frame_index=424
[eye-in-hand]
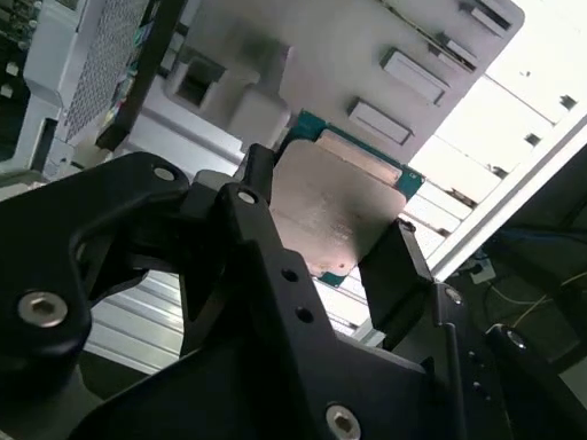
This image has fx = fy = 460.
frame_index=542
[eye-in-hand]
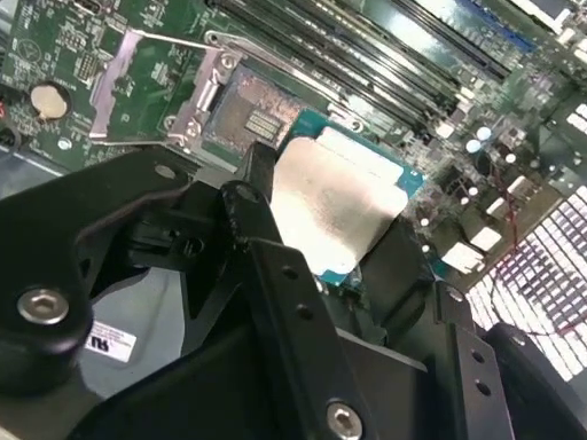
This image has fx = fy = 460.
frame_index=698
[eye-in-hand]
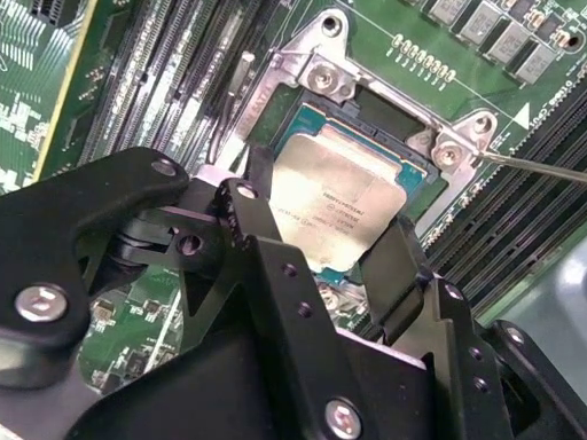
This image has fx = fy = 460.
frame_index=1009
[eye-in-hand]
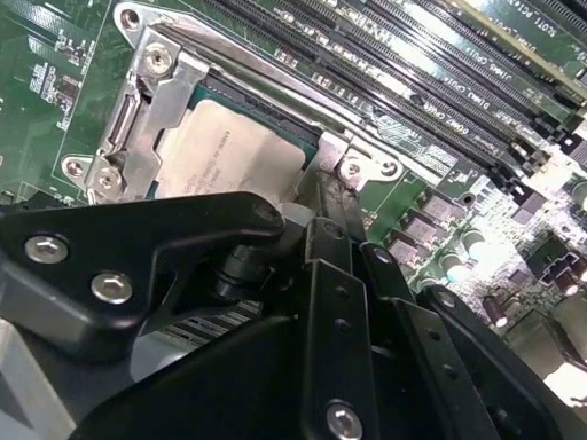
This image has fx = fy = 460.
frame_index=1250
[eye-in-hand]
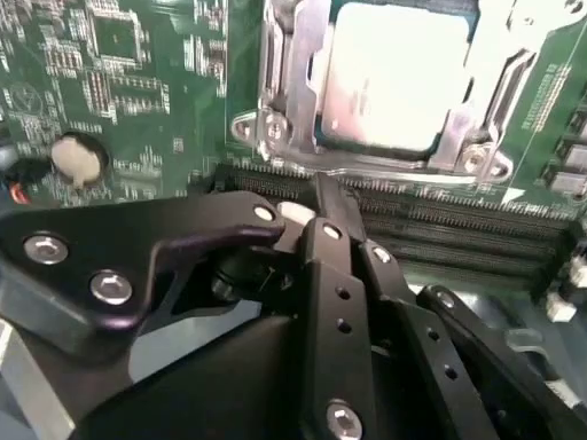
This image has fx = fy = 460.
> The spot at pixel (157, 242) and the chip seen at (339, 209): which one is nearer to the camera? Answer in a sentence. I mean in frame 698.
The spot at pixel (157, 242) is nearer.
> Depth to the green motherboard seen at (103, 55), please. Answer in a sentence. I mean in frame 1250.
Its depth is about 6.3 inches.
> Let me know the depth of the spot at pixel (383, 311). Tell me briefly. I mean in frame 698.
About 5.2 inches from the camera.
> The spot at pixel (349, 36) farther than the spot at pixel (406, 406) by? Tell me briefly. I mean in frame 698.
Close to 2.0 inches.
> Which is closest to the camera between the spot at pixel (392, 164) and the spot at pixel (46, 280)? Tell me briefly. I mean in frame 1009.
Closer: the spot at pixel (46, 280)
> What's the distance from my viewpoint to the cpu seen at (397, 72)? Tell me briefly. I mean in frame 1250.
Maybe 5.6 inches.
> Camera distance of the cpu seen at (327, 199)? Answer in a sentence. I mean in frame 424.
I'd estimate 5.6 inches.
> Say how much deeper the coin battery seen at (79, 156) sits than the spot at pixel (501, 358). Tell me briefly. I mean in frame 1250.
Close to 3.1 inches.
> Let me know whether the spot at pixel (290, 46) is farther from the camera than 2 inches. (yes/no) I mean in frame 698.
yes
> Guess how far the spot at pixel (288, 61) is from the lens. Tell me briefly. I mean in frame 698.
Depth: 5.2 inches.
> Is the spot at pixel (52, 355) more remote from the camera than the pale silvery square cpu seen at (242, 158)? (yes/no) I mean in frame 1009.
no
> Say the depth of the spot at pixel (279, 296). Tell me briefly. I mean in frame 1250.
Estimated at 4.3 inches.
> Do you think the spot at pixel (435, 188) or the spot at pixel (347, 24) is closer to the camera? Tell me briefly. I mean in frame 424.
The spot at pixel (347, 24).
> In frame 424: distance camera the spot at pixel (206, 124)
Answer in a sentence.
Its depth is about 15.9 inches.
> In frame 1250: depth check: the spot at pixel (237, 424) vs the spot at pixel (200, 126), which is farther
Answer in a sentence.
The spot at pixel (200, 126), it's more distant.
